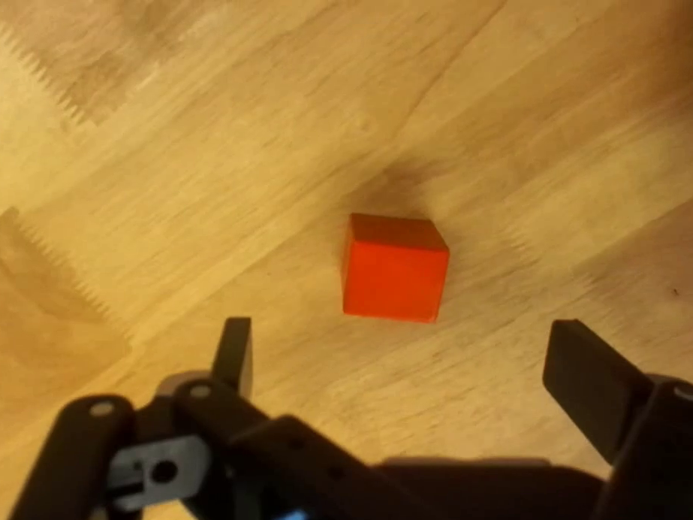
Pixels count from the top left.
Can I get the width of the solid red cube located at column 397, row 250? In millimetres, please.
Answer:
Close to 35 millimetres.
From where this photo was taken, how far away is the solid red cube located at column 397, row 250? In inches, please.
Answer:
7.3 inches or so.
